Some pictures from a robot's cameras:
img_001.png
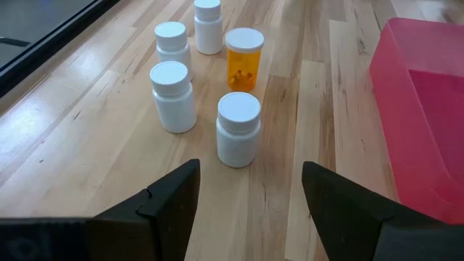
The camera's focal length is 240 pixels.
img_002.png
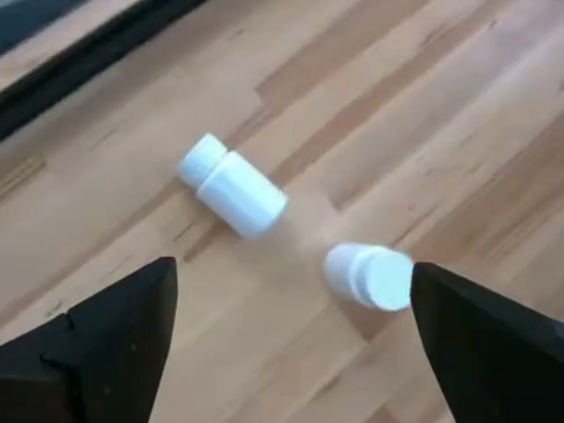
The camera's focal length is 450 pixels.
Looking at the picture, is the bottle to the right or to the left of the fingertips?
left
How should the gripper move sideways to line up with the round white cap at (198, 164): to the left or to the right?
left
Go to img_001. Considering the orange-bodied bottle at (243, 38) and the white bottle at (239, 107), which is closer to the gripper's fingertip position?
the white bottle
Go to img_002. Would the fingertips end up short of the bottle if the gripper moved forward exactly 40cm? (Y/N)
N
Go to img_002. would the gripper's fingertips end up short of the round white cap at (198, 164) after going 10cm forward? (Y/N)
Y
